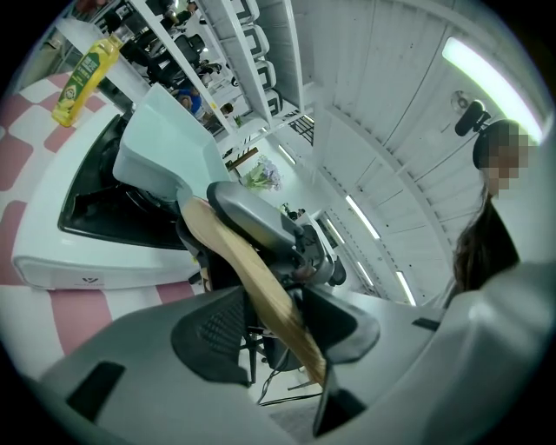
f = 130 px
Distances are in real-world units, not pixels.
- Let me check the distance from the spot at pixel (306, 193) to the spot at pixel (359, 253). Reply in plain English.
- The distance is about 3.22 metres.
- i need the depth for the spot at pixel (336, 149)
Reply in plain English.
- Roughly 2.73 metres.
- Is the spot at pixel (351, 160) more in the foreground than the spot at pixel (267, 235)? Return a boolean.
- false
